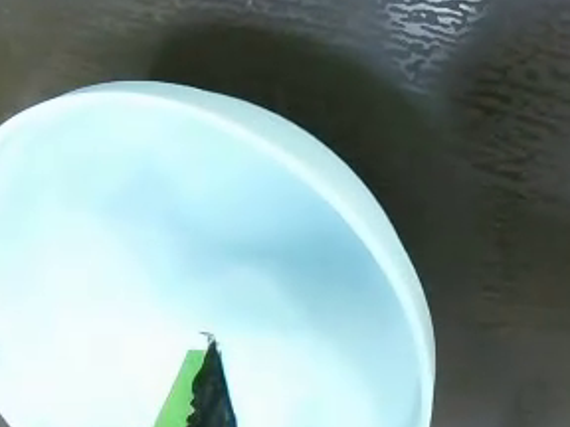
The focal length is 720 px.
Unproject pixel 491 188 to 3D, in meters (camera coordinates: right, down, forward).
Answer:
(0.048, -0.006, 0.164)

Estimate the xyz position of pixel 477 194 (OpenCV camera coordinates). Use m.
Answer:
(0.045, -0.004, 0.166)

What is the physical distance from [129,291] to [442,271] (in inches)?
3.03

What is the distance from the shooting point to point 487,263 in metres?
0.173

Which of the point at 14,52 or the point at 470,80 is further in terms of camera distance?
the point at 14,52

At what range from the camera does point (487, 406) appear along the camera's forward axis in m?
0.188

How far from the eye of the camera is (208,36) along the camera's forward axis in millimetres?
175

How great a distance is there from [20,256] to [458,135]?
10.7 centimetres

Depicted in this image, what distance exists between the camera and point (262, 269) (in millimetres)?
164

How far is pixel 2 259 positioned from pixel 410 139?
0.102 meters

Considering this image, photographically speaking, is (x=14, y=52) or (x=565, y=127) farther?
(x=14, y=52)

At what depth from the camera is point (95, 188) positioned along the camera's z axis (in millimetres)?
154

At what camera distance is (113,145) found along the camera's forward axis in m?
0.147

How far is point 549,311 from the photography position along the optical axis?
0.171m

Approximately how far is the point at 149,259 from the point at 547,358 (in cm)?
10.3

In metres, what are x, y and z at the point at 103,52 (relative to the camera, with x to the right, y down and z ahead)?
(-0.050, -0.043, 0.188)

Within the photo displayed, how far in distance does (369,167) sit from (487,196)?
1.16 inches

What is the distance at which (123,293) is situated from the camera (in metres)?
0.171

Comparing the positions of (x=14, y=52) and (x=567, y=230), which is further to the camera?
(x=14, y=52)

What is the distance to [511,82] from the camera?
0.152 meters
